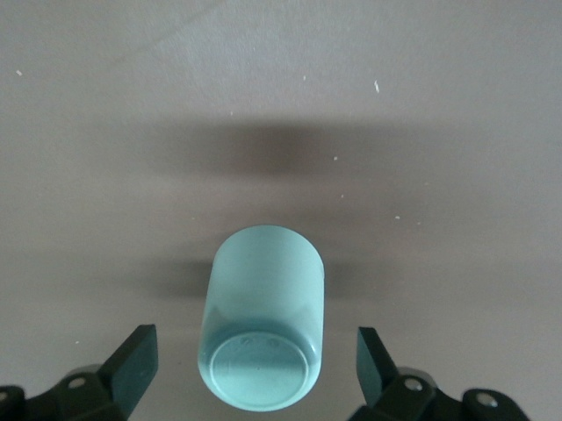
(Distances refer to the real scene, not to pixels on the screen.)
Going straight from the spot at <489, 223> to the spot at <358, 227> covers 8 centimetres.
Going straight from the spot at <541, 20> to the spot at <41, 56> covers 27 centimetres.
Going straight from the spot at <109, 368> to the spot at <248, 135> covers 13 centimetres.
The spot at <358, 227> appears at a camera distance of 21 centimetres.
The range from the camera to the spot at <484, 319> is 24 centimetres.
Measured from the camera, the spot at <541, 20> is 18 centimetres away.
The camera is separated from the spot at <489, 223> by 21 centimetres.
The camera sees the spot at <41, 56> at a depth of 18 centimetres.
